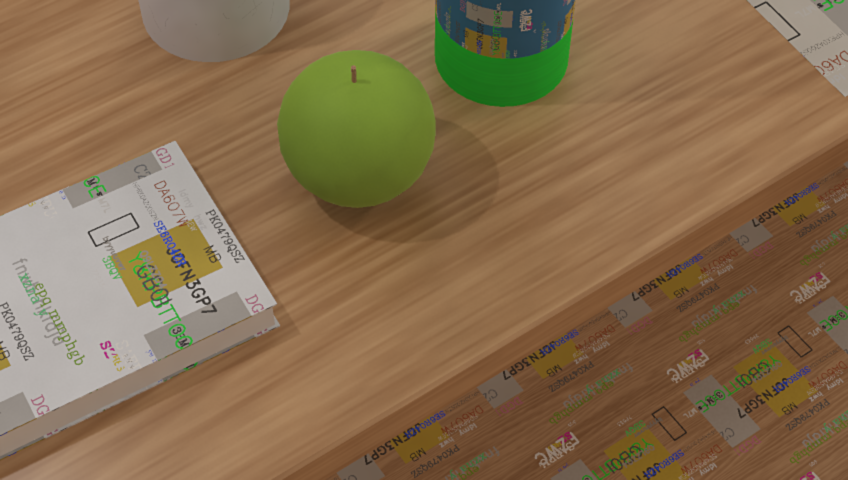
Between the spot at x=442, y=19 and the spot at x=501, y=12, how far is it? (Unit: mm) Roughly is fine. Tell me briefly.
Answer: Around 46 mm, point to point.
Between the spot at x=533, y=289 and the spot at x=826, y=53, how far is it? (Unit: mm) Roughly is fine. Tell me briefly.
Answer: Around 236 mm, point to point.
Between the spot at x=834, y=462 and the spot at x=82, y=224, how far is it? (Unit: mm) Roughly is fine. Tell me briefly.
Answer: Around 873 mm, point to point.
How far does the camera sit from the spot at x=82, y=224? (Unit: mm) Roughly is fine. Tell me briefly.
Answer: Close to 768 mm.
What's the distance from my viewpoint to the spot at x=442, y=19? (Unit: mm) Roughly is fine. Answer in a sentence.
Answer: The camera is 814 mm from the spot at x=442, y=19.
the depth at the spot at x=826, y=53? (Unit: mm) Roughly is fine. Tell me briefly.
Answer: Close to 864 mm.
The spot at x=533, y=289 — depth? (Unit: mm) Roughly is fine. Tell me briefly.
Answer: Maybe 772 mm.
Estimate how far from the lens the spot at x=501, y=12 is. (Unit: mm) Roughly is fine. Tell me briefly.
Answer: Close to 779 mm.
